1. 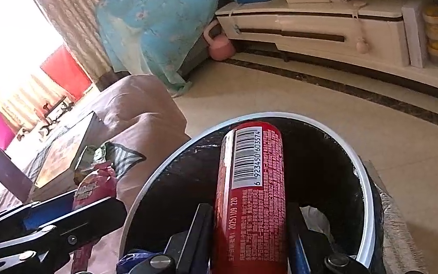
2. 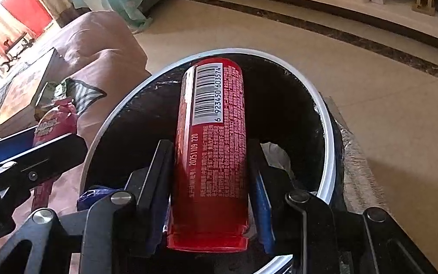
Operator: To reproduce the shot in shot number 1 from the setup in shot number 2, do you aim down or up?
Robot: up
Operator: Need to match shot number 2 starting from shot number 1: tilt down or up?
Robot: down
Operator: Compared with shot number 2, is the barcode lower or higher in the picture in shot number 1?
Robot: lower
